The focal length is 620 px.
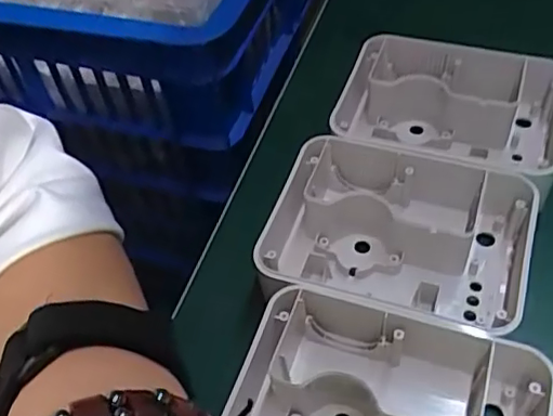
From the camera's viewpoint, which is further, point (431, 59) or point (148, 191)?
point (148, 191)

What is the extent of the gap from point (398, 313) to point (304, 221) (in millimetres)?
96

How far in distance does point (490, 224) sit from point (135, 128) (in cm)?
26.3

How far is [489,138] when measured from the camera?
0.375 metres

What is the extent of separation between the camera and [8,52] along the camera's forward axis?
42.8cm

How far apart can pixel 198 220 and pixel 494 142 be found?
253mm

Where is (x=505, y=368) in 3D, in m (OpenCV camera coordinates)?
(0.108, 0.076, 0.290)

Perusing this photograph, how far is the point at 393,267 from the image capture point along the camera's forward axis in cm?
32.9

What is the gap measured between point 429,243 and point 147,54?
201mm

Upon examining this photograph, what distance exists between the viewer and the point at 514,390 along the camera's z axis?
28.2cm

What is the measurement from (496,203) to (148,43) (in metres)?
0.221

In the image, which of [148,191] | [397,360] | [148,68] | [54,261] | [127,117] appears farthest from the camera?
[148,191]

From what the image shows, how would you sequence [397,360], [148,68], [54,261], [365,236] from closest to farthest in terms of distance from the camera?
1. [54,261]
2. [397,360]
3. [365,236]
4. [148,68]

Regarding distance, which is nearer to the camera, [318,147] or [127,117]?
[318,147]

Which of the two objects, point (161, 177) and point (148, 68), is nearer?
point (148, 68)

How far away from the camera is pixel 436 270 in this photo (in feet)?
1.081

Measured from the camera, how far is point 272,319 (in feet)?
0.962

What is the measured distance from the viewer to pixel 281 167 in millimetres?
455

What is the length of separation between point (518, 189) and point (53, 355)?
0.242 meters

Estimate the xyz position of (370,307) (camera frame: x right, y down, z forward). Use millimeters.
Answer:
(43, 45, 281)

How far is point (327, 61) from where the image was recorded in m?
0.465

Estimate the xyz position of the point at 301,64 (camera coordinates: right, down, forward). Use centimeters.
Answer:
(1.9, -11.2, 48.1)

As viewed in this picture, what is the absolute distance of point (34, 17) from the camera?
38.7 centimetres
